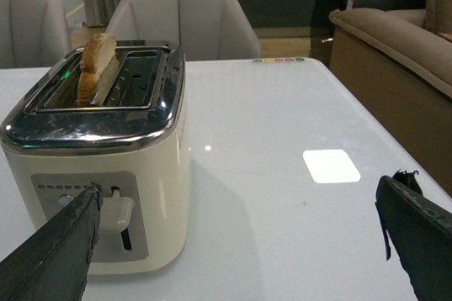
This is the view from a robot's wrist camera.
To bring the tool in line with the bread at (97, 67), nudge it left.
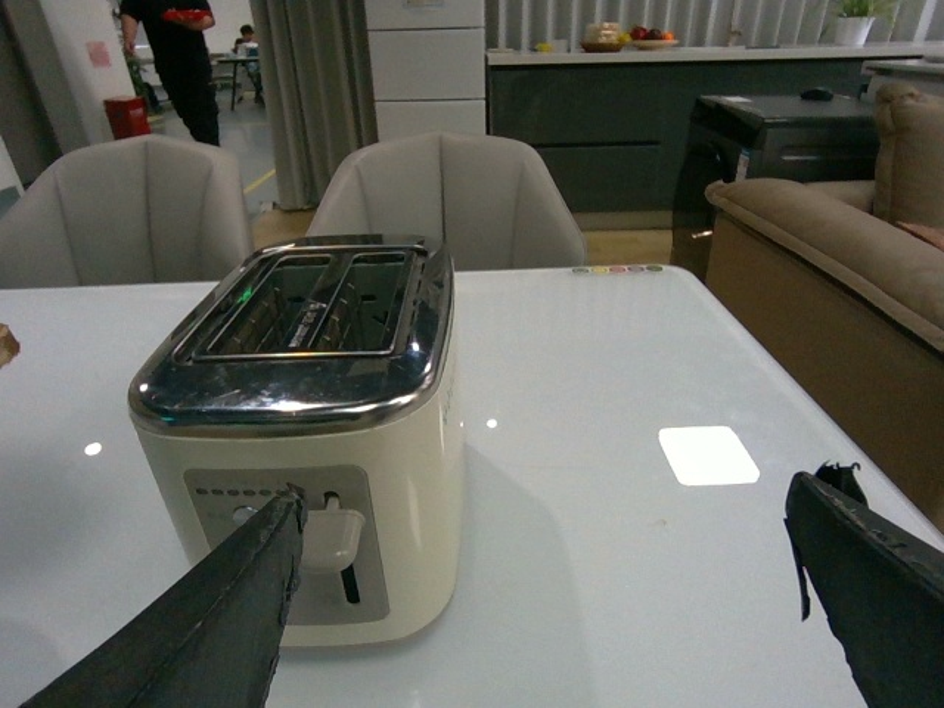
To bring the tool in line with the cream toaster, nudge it left.
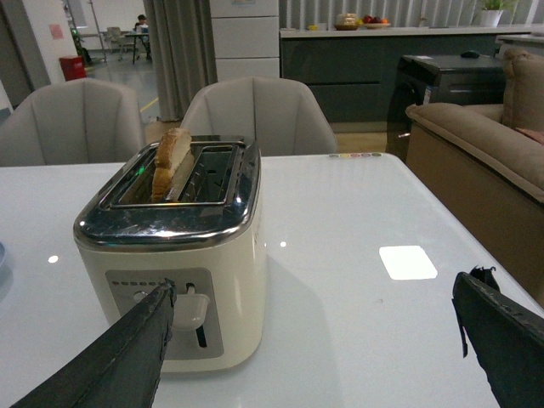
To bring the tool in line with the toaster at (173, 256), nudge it left.
